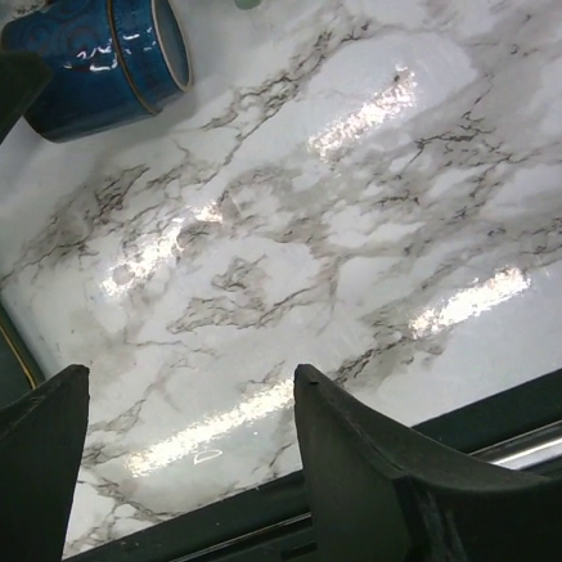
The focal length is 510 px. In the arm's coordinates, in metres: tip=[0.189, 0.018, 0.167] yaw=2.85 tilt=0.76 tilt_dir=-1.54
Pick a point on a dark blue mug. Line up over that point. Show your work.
Dark blue mug: pixel (117, 58)
Spot straight below the gripper: (277, 303)
Gap right in the picture: about -0.064 m
Gap up in the picture: about 0.122 m
Picture right, in the arm's axes = (cos(yaw), sin(yaw)) = (cos(2.85), sin(2.85)) = (-0.958, 0.287)
Picture up, in the arm's axes = (-sin(yaw), cos(yaw)) = (-0.287, -0.958)
Move = gap right * picture right + gap up * picture up = -0.064 * (-0.958, 0.287) + 0.122 * (-0.287, -0.958) = (0.026, -0.135) m
New position = tip + move = (0.189, 0.018) + (0.026, -0.135) = (0.215, -0.117) m
Distance to move = sqrt(0.026^2 + (-0.135)^2) = 0.137 m
Lined up before the move (within 0.02 m)? 0.137 >= 0.02, so no
